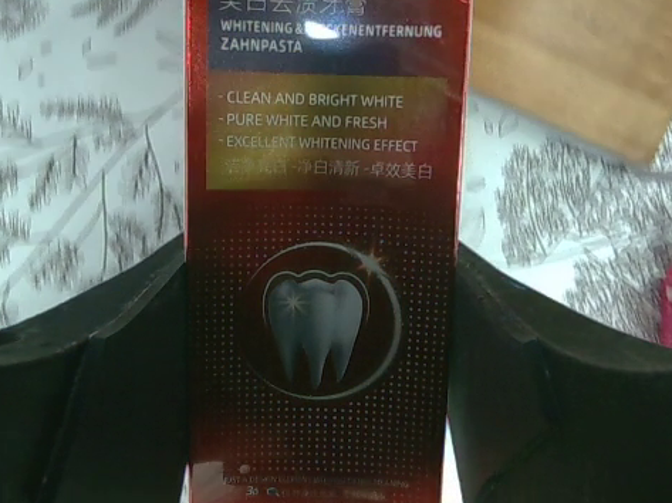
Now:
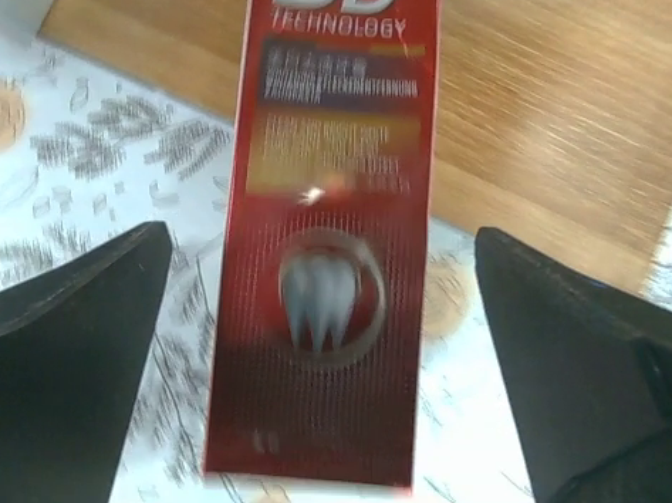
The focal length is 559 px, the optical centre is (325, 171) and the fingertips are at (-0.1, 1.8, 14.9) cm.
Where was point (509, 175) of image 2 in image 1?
[510, 15]
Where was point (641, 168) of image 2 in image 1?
[667, 0]
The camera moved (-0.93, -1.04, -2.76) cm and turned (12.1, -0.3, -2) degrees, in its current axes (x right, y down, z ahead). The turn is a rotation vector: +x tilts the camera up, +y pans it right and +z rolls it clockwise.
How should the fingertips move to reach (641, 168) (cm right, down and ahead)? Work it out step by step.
Match in image 1: (667, 0)
Lens distortion: small
Corrected for the turn = (667, 0) rotated by (-12.1, 0.3, 2) degrees = (661, 134)
Shift in y = 134 - 168 = -34 px
Pixels from centre = 134 - 171 = -37 px
Depth = (focal length * move down - pixels from centre * move ahead) / shift = (559 * (-1.04) - (-37) * (-2.76)) / (-34) = (-581.36 - 102.12) / (-34) = -683.48 / (-34) = 20.1 cm
Right of the camera = (x - centre x) * depth / focal length = (641 - 325) * 20.1 / 559 = 11.4 cm
Down from the camera = (y - centre y) * depth / focal length = (168 - 171) * 20.1 / 559 = -0.1 cm
Offset = (right, down, depth) - fingertips = (11.4, -0.1, 20.1) - (-0.1, 1.8, 14.9) = (11.5, -1.9, 5.2) cm
Would closing now pinch that exact spot? no
